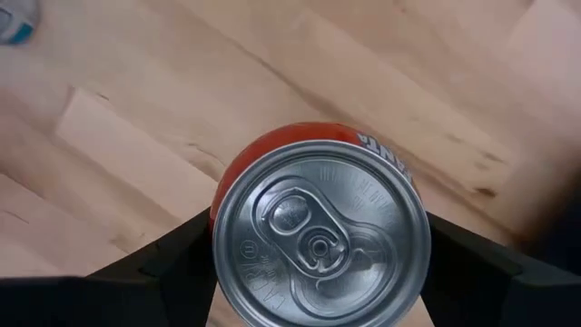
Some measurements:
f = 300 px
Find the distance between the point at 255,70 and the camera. The depth is 20.8 cm.
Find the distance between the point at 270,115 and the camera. The depth is 21.2 cm.
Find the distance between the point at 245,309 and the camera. The depth is 7.6 cm.
